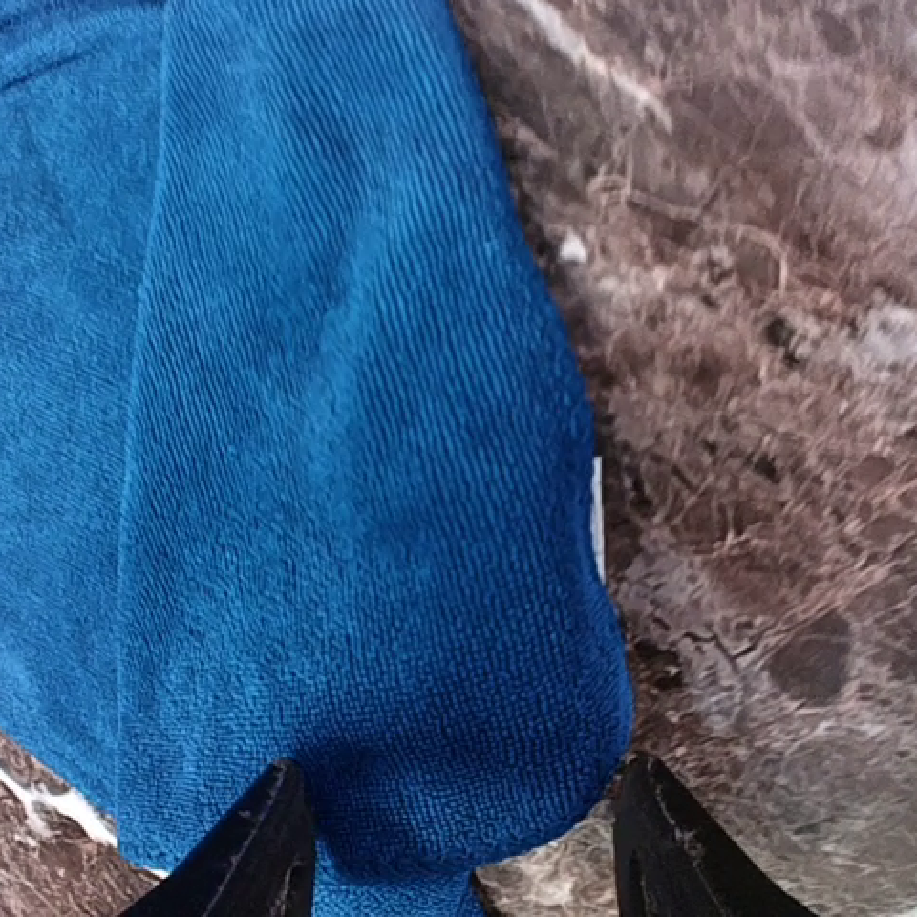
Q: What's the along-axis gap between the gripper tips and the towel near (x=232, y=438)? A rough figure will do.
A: 0.04 metres
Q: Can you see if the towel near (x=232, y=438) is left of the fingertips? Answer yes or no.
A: Yes
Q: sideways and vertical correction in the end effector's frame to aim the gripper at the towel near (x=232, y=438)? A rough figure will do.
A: Left: 0.04 metres; up: 0.04 metres
